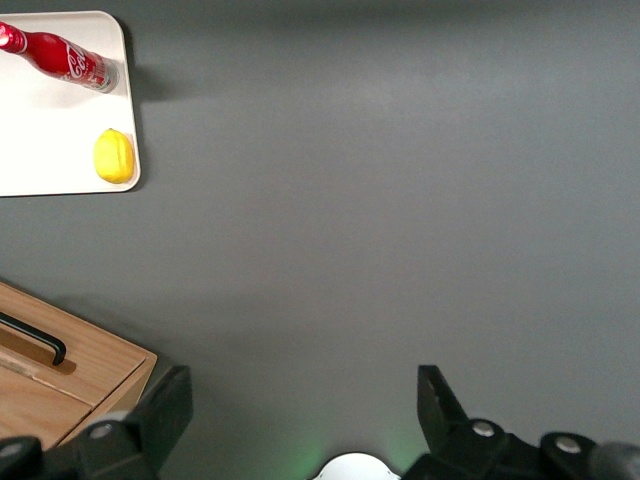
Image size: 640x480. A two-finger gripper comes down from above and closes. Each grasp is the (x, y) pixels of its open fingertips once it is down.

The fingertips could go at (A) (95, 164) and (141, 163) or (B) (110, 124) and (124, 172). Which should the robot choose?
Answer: A

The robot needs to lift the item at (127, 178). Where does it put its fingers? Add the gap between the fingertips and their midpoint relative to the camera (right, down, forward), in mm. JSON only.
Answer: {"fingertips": [[92, 138], [145, 152]], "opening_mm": 85, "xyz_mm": [-328, -152, 611]}

